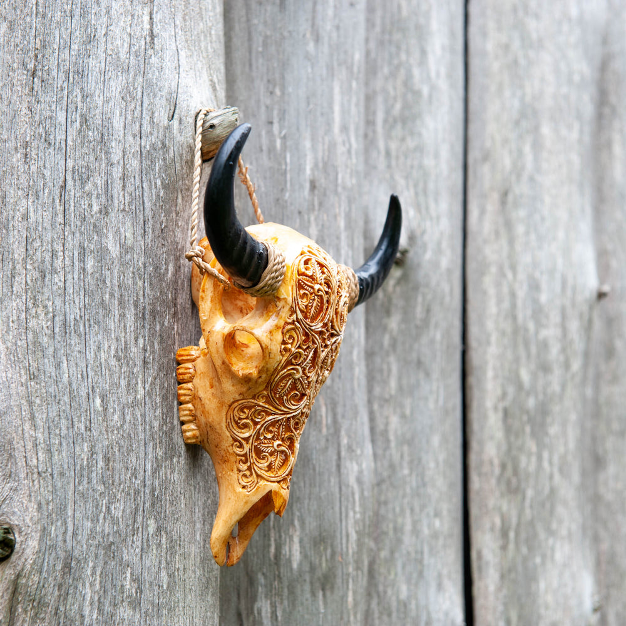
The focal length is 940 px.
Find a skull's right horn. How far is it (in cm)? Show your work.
Location: (225, 216)
Edges: (221, 144), (240, 285)
Apparent size = sqrt((240 - 221)^2 + (285 - 144)^2) = 142 px
Actual size: about 6.2 cm
Distance = focal length * actual size / apparent size = 940 * 6.2 / 142 = 41.0 cm
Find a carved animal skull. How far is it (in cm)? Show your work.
Location: (261, 350)
Edges: (230, 563), (248, 128)
Apparent size = sqrt((248 - 230)^2 + (563 - 128)^2) = 435 px
Actual size: about 20.6 cm
Distance = focal length * actual size / apparent size = 940 * 20.6 / 435 = 44.5 cm
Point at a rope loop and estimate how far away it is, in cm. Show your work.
Location: (193, 225)
Edges: (196, 117), (253, 291)
Apparent size = sqrt((253 - 196)^2 + (291 - 117)^2) = 183 px
Actual size: about 8.6 cm
Distance = focal length * actual size / apparent size = 940 * 8.6 / 183 = 44.2 cm
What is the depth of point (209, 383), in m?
0.45
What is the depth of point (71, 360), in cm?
42.5
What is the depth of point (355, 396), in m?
0.59
